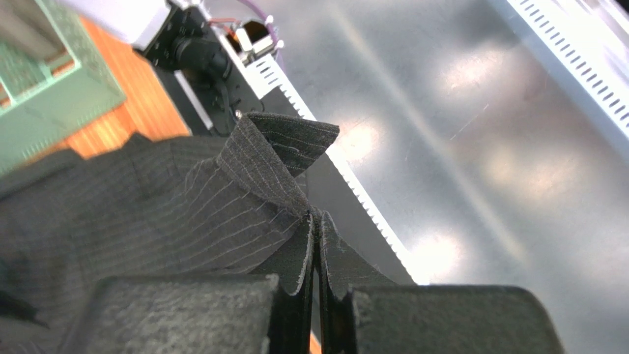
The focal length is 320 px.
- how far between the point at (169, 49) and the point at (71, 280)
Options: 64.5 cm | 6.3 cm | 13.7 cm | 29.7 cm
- 29.7 cm
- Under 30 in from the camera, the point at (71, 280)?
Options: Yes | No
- Yes
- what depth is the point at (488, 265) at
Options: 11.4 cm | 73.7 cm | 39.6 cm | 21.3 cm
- 39.6 cm
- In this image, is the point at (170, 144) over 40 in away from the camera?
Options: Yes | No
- No
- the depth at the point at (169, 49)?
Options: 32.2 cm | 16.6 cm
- 32.2 cm
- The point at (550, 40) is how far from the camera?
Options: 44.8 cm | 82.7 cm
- 44.8 cm
